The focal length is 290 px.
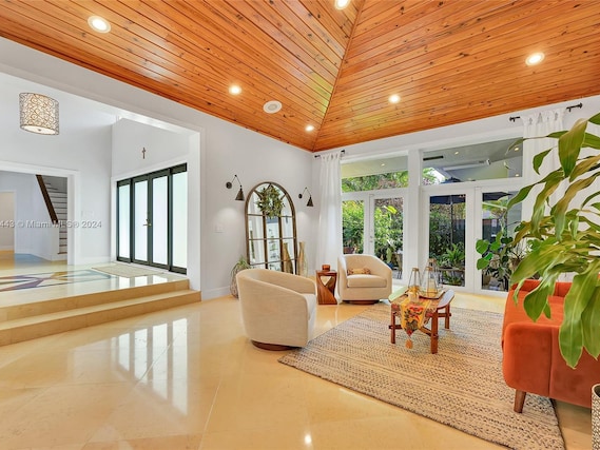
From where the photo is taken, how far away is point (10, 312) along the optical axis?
9.83 ft

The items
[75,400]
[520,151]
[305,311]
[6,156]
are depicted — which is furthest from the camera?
[6,156]

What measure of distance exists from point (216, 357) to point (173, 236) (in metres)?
3.39

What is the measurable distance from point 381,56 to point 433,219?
2856 millimetres

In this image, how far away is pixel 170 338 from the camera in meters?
2.96

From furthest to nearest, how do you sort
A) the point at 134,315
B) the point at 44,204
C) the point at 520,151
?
the point at 44,204 → the point at 520,151 → the point at 134,315

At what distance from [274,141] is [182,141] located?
1.65 m

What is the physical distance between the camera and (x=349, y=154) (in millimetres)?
5874

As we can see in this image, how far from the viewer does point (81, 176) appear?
636 centimetres

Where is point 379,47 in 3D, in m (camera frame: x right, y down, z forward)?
(0.99, -2.22, 3.59)

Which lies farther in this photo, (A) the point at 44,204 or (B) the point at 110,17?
(A) the point at 44,204

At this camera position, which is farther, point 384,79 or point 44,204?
point 44,204

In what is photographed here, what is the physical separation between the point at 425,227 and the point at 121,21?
16.5 ft

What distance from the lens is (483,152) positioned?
4.70 m

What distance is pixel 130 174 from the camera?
6288 millimetres

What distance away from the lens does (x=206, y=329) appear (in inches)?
127

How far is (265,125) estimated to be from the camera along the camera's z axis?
5.09 meters

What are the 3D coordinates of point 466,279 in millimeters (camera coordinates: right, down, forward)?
(2829, 931, 4850)

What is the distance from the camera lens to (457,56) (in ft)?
11.6

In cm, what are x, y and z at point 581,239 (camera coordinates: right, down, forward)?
(111, 6, 112)

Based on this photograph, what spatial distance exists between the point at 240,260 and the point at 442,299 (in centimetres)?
310

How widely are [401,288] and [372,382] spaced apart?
11.0ft

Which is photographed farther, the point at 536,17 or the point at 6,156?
the point at 6,156
